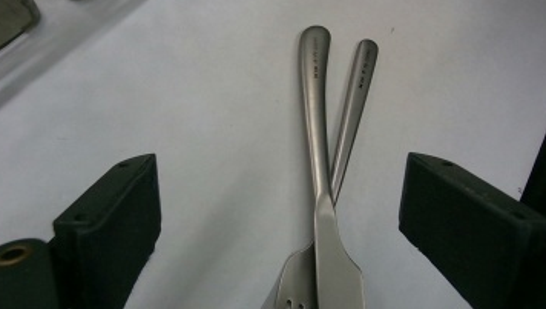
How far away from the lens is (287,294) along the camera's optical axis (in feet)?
0.495

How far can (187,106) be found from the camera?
0.563 feet

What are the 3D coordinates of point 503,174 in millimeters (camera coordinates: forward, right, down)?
(202, 135, 12)

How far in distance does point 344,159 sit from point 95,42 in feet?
0.481

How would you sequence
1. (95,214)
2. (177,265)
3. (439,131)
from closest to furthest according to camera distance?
(95,214) < (177,265) < (439,131)

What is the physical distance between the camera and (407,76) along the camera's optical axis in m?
0.210

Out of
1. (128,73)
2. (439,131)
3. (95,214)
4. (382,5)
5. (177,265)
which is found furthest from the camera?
(382,5)

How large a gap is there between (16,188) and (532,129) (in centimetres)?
29.1

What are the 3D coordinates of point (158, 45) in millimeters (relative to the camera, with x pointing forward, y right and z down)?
(179, -63, -60)

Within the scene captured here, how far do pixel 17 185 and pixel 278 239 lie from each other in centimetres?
12.1

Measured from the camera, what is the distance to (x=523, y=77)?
9.10 inches

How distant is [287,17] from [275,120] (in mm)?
70

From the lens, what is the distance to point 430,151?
0.196 meters

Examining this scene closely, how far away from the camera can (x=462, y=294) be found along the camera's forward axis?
0.081 metres

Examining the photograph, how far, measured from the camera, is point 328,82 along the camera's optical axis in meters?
0.196

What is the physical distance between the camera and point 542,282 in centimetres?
6.5

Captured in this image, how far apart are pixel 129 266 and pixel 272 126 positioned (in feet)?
0.381

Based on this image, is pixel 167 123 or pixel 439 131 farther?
pixel 439 131

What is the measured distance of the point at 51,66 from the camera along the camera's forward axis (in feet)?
0.529

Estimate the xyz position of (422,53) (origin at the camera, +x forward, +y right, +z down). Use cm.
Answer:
(21.9, 9.6, -6.6)

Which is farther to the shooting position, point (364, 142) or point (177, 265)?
point (364, 142)

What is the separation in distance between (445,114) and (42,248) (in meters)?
0.212

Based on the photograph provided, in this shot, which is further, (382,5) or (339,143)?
(382,5)
